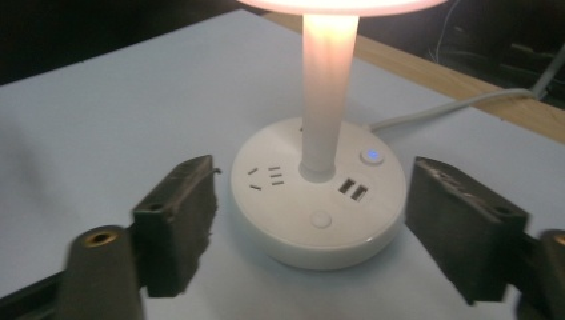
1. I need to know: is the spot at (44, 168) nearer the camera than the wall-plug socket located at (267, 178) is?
No
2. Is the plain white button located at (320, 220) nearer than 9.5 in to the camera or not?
Yes
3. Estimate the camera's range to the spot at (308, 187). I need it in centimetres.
18.1
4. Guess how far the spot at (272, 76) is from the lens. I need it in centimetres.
32.7
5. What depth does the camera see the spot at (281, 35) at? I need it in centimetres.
40.1
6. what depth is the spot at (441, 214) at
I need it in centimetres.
8.2
